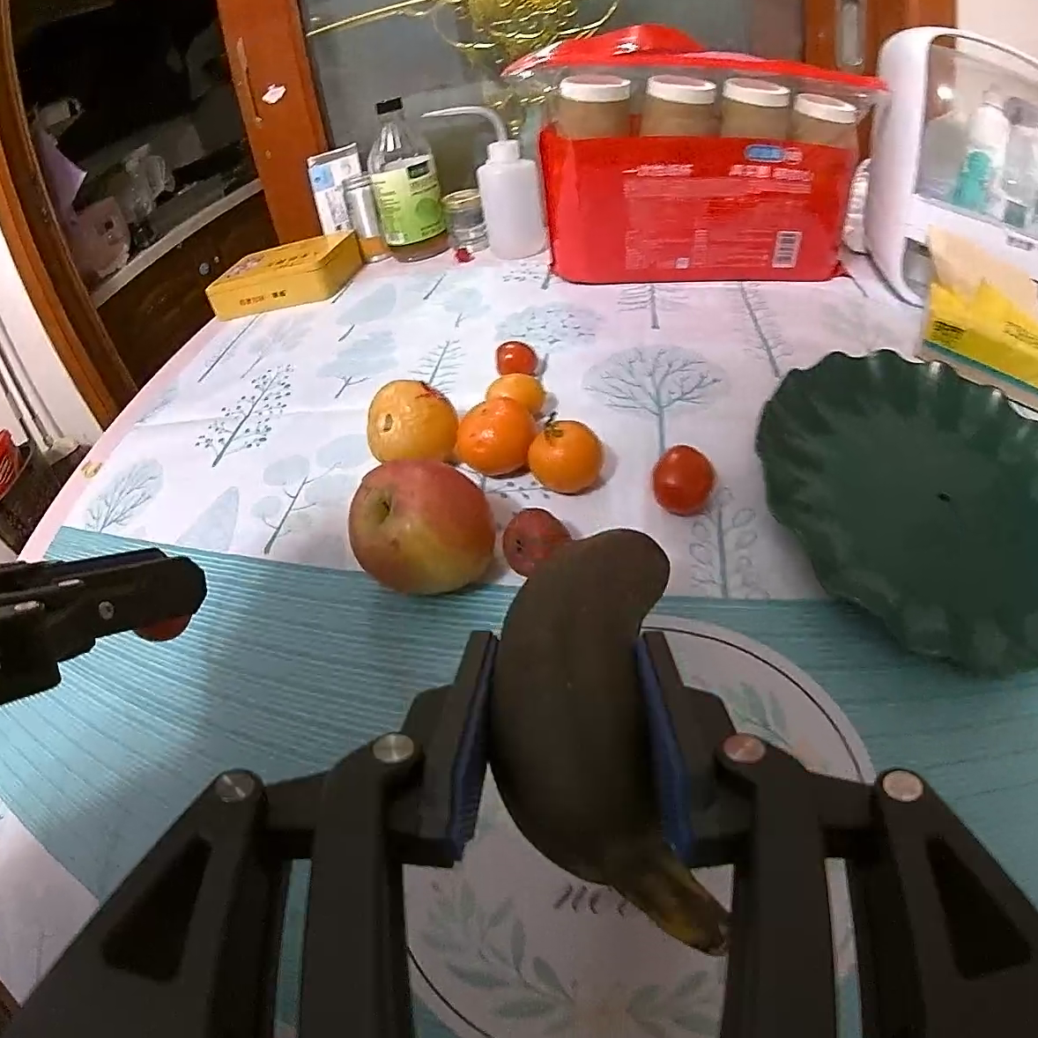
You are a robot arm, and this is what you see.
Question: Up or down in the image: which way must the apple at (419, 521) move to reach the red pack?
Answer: Up.

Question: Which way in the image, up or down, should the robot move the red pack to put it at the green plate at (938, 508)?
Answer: Down.

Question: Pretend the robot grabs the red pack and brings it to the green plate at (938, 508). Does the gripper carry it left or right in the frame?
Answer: Right.

